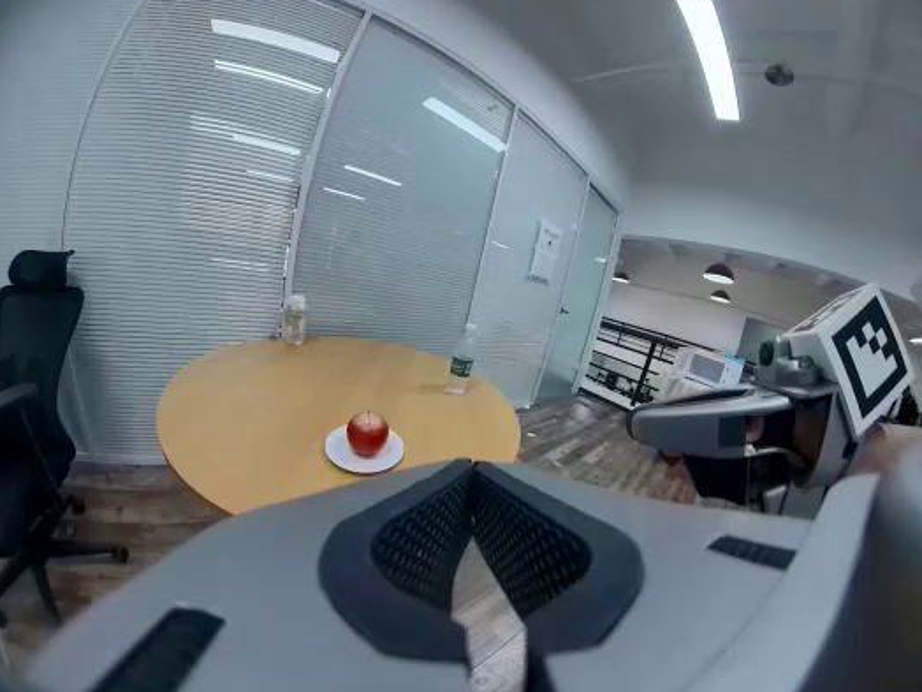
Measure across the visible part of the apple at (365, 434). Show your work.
Actual size ≈ 8.0 cm
Edges: (351, 449), (383, 417)
Size in pixels = √((383 − 351)² + (449 − 417)²) = 45 px
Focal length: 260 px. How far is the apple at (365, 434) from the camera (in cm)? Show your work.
Distance = focal length × actual size / size in pixels = 260 × 8.0 / 45 = 46.2 cm
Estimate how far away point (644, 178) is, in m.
2.80
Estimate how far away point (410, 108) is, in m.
1.07
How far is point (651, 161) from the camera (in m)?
2.73
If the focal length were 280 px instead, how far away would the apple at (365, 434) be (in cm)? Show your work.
Distance = focal length × actual size / size in pixels = 280 × 8.0 / 45 = 49.8 cm
